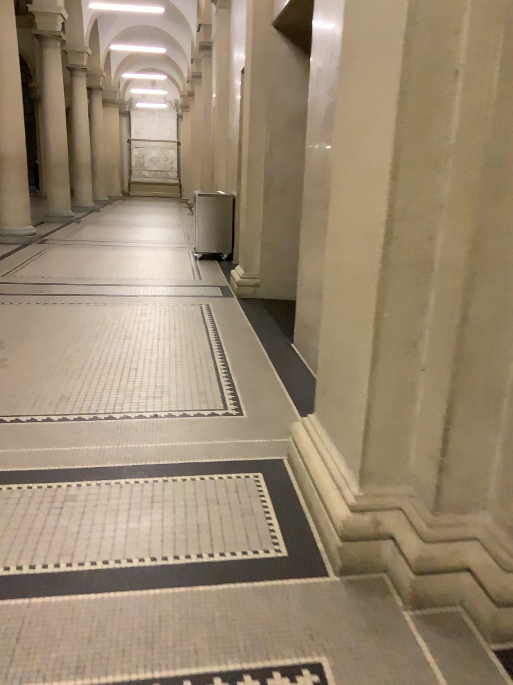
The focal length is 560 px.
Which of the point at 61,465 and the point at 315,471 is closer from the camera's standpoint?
the point at 315,471

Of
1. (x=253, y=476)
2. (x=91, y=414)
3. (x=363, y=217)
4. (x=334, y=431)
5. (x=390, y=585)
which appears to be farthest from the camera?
(x=91, y=414)

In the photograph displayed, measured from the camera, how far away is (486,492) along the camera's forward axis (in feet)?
5.78

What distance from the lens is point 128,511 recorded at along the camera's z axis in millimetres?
2215

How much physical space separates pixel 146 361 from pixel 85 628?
7.95 feet

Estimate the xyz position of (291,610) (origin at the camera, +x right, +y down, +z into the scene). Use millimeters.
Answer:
(111, 851, 1747)

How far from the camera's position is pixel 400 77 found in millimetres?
1592

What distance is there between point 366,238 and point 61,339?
306 cm

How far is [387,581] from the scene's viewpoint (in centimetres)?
186

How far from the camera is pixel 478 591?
1.69 m

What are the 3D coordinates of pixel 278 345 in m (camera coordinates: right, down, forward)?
(0.18, 0.08, 4.43)

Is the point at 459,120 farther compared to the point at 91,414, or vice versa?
the point at 91,414

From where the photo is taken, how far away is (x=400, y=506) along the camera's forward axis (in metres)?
1.90

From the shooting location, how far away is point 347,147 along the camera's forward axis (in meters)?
2.06

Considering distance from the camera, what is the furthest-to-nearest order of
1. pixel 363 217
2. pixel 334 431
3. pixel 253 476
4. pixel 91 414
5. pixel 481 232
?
pixel 91 414
pixel 253 476
pixel 334 431
pixel 363 217
pixel 481 232

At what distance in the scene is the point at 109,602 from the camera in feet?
5.72

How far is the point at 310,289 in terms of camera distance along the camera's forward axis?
13.7 feet

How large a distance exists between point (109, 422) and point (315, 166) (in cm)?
232

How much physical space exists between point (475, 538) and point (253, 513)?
844 mm

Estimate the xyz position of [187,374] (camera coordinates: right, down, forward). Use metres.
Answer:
(-0.45, 0.26, 3.73)

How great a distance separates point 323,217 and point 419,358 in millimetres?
2315

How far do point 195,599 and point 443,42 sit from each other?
5.91 ft

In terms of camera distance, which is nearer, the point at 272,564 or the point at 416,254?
the point at 416,254
